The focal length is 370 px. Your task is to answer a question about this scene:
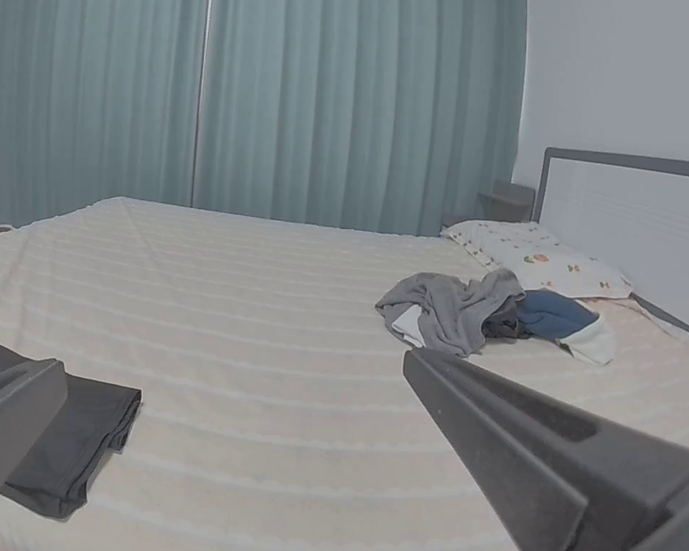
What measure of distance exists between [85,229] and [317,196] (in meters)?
1.15

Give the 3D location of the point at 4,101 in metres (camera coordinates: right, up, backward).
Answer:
(-1.994, 0.959, -1.417)

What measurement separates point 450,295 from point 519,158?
1.45 meters

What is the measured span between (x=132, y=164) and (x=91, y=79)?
1.790ft

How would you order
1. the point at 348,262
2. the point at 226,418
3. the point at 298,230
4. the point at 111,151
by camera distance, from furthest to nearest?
the point at 111,151, the point at 298,230, the point at 348,262, the point at 226,418

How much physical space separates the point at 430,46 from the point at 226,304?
1.63 m

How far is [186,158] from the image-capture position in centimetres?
170.4

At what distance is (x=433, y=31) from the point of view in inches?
64.47

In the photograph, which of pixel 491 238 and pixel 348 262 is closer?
pixel 348 262

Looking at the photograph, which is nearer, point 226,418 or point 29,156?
point 226,418

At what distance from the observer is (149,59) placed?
4.873 feet

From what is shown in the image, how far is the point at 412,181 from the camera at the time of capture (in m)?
1.91

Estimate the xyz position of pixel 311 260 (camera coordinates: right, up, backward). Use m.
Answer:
(-0.099, 0.044, -1.172)

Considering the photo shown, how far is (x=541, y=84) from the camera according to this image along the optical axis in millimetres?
1674

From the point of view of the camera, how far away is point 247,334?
702mm

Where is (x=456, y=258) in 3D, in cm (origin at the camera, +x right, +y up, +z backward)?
(41.6, 5.2, -142.8)

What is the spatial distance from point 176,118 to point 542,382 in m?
1.80

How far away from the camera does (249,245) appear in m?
1.21

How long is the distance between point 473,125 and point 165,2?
5.692 ft

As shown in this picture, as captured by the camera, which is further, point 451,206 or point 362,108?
point 451,206

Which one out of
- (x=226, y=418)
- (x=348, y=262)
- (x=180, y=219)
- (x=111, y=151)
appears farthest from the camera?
(x=111, y=151)

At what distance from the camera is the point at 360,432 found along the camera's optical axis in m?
0.54

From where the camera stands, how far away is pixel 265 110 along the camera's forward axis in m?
1.67
